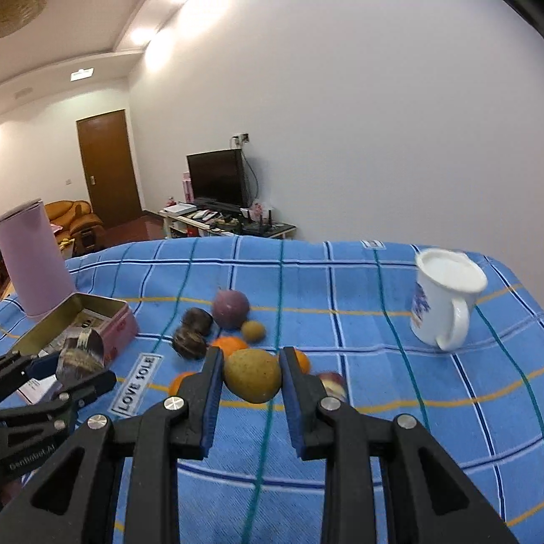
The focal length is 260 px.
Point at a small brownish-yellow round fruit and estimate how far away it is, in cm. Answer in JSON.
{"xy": [252, 374], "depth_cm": 10.4}
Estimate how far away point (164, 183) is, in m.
3.114
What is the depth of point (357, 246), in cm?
38.3
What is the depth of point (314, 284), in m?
0.374
